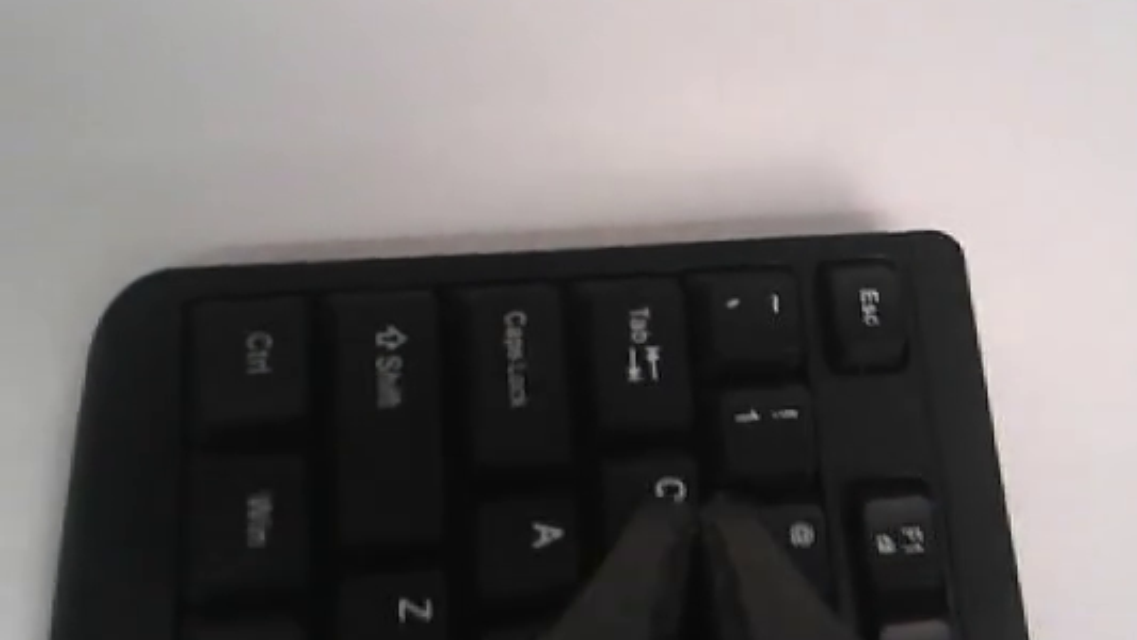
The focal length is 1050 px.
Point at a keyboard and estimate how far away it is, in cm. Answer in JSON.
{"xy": [353, 474], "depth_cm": 15.3}
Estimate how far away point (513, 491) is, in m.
0.156
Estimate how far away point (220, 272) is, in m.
0.163
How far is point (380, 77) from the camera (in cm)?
18.8
